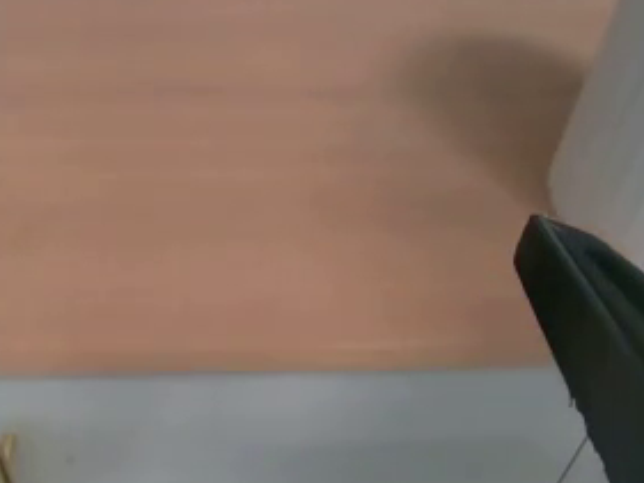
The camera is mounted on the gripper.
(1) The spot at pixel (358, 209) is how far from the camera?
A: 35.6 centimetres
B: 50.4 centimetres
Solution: B
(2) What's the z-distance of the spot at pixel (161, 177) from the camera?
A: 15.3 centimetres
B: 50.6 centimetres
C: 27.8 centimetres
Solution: B
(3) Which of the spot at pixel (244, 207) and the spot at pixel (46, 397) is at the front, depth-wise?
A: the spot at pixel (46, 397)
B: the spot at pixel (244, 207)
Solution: A
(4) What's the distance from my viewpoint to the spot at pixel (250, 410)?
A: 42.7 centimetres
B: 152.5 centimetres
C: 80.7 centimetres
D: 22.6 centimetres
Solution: A
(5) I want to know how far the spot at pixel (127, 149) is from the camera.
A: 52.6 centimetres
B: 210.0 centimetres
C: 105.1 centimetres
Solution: A
